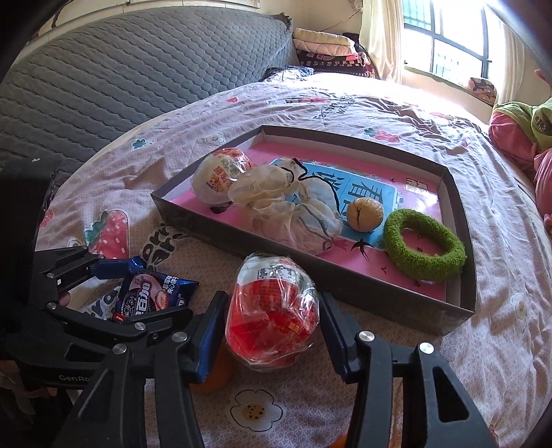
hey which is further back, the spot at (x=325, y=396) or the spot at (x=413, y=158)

The spot at (x=413, y=158)

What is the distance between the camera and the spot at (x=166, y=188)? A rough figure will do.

0.22 meters

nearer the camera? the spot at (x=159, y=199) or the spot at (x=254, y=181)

The spot at (x=254, y=181)

